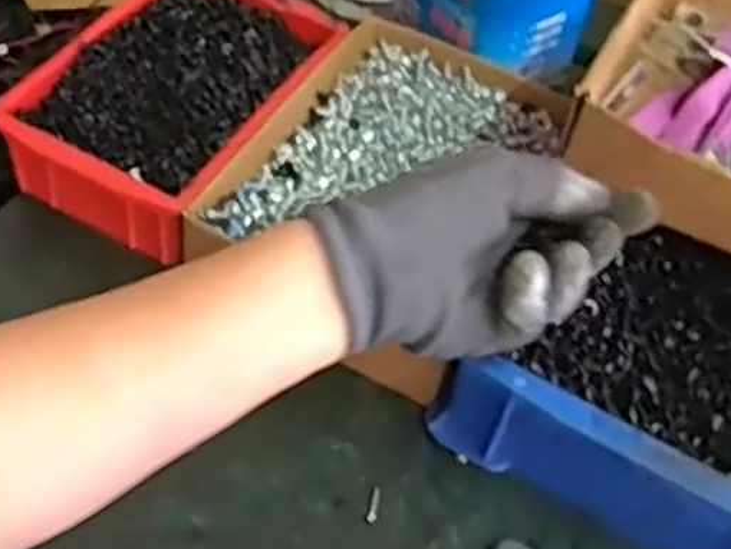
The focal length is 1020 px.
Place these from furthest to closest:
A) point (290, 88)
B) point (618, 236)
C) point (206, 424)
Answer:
point (290, 88) > point (618, 236) > point (206, 424)

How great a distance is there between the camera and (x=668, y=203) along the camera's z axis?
519 millimetres

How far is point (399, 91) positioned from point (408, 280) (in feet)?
0.873

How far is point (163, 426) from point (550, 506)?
0.722ft

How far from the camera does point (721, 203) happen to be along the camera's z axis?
51.0 centimetres

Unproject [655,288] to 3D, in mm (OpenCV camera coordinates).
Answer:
(152, 8, 550)

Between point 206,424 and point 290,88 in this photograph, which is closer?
point 206,424

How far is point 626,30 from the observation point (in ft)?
1.796

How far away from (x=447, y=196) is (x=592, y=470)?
16.1 cm

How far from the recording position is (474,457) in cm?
51.3

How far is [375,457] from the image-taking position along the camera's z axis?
51.4cm

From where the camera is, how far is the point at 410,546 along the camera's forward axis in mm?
485

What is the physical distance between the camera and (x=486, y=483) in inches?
20.17

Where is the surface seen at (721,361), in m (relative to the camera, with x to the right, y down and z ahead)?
(0.182, 0.046, 0.534)

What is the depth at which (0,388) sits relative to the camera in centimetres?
35.1

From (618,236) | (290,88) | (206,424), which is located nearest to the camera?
(206,424)

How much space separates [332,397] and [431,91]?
0.718ft

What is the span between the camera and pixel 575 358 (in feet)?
1.678

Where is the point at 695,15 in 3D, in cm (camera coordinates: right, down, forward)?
(19.4, -15.1, 63.2)

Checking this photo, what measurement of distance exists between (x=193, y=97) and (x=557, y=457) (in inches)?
10.97

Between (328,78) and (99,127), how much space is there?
0.474ft
